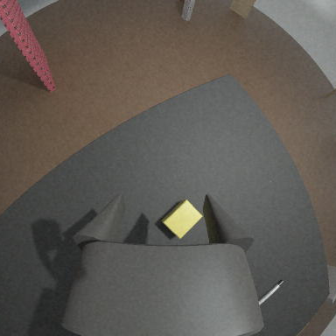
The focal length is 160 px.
Depth of the surface at (333,189) minus depth of the pen at (270,292)?
[A] 53.6 centimetres [B] 103.3 centimetres [C] 383.5 centimetres [D] 199.1 centimetres
[B] 103.3 centimetres
Relative to the camera, is the surface at (334,144) farther off than the block at (182,219)?
[A] No [B] Yes
[B] Yes
Say the depth of the surface at (309,132).
[A] 190.0 centimetres [B] 129.8 centimetres
[B] 129.8 centimetres
In terms of distance from the camera, by what margin does the surface at (273,233) exceed the surface at (184,232)?
[A] 3.7 centimetres [B] 7.6 centimetres
[A] 3.7 centimetres
What distance separates the surface at (53,124) from the camera?
[A] 188.5 centimetres [B] 23.9 centimetres [C] 47.6 centimetres [D] 94.7 centimetres
[D] 94.7 centimetres
What's the depth of the surface at (23,173) in this frame?
[A] 150.8 centimetres [B] 84.2 centimetres
[B] 84.2 centimetres
